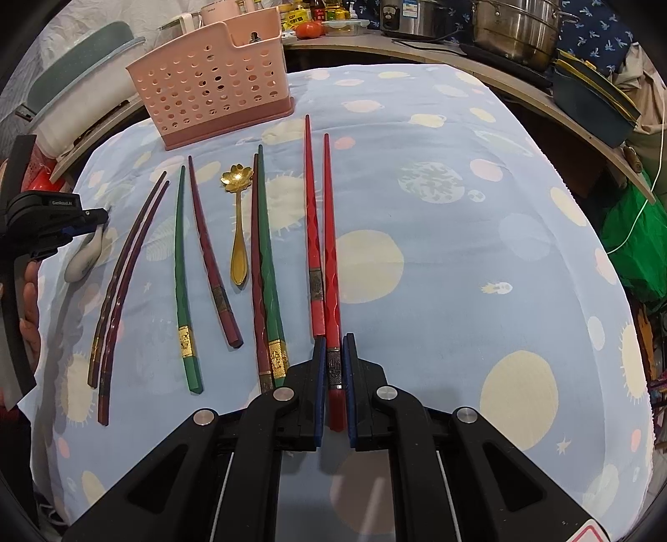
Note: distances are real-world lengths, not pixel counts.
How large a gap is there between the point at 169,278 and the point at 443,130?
276 millimetres

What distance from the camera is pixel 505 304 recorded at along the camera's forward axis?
0.405 ft

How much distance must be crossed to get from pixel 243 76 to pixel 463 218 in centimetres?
26.5

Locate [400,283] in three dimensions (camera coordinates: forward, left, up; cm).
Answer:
(13.9, -3.6, -0.1)

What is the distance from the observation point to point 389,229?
15.9cm

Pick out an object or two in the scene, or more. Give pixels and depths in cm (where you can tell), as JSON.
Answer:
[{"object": "gold spoon", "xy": [237, 233], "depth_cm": 17.3}, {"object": "dark red chopstick", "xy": [258, 278], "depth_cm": 15.0}, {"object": "pink utensil holder", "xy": [212, 79], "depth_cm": 19.5}, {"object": "tomato", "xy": [309, 28]}]

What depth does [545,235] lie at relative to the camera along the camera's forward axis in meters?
0.140

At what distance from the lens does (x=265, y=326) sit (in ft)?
0.438

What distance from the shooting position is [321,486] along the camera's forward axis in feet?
0.299

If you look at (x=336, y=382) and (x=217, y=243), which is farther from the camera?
(x=217, y=243)

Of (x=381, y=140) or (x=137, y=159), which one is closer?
(x=381, y=140)

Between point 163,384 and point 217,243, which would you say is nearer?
point 163,384

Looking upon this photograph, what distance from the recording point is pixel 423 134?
208 mm

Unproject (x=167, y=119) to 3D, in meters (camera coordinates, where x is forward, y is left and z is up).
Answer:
(0.225, 0.210, 0.201)

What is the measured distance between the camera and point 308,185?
7.33 inches

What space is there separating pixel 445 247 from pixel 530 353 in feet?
0.269

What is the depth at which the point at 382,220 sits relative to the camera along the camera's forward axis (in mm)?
164

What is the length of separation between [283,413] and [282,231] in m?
0.124
